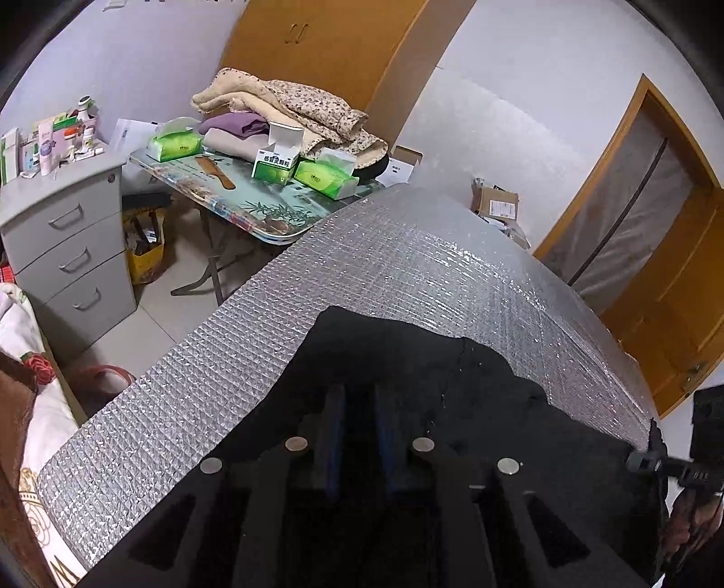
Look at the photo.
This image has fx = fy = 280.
* **closest between the surface at (x=516, y=233) and the surface at (x=298, y=210):** surface at (x=298, y=210)
* **silver quilted table cover pixel:** (x=407, y=253)
* **the surface at (x=567, y=304) or the surface at (x=520, y=187) nearer camera:** surface at (x=567, y=304)
